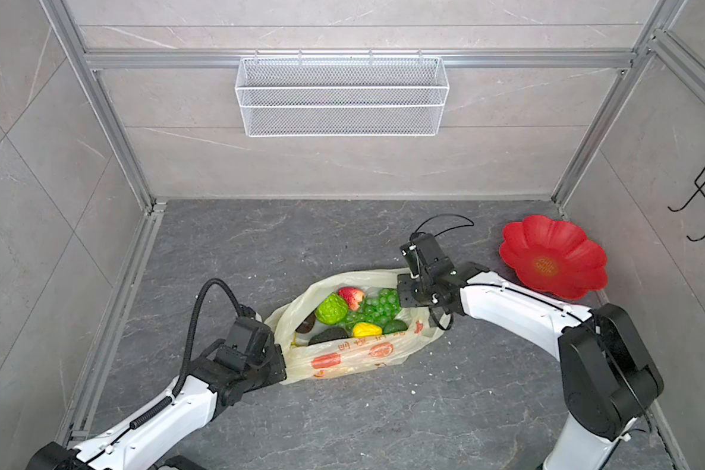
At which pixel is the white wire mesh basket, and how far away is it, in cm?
(278, 101), 90.2 cm
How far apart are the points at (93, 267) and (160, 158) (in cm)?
33.3
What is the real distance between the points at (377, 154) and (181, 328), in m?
0.652
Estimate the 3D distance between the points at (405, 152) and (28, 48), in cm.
84.7
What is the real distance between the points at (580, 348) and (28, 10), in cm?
106.5
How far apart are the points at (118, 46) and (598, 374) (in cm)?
104.1
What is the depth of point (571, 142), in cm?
112.5
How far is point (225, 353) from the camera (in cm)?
67.6
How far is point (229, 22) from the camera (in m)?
0.890
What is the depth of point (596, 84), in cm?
100.2
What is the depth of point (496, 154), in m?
1.152
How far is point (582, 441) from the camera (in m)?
0.557
